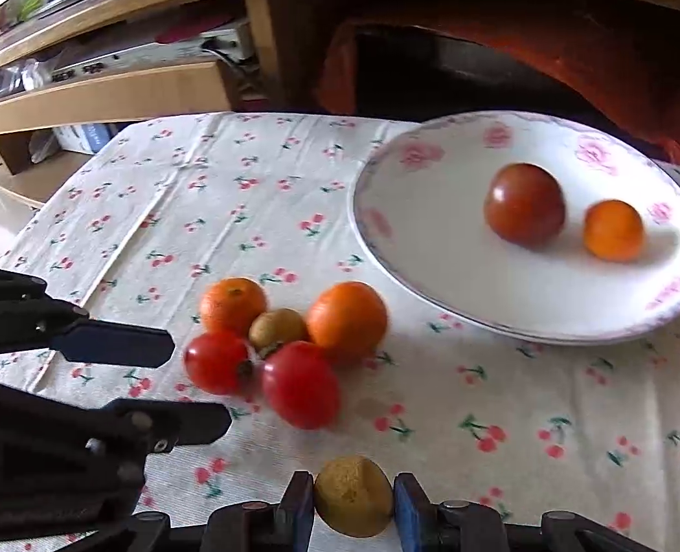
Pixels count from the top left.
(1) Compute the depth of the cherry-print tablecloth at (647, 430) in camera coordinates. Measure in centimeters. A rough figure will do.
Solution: 16cm from the camera.
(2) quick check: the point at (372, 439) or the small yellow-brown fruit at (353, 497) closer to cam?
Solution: I'd say the small yellow-brown fruit at (353, 497).
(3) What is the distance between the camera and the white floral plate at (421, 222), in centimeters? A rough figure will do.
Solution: I'd say 25cm.
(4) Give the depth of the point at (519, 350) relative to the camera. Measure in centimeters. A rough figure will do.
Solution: I'd estimate 20cm.
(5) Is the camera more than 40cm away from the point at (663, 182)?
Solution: nope
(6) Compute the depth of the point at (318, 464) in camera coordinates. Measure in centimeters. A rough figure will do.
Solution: Its depth is about 17cm.
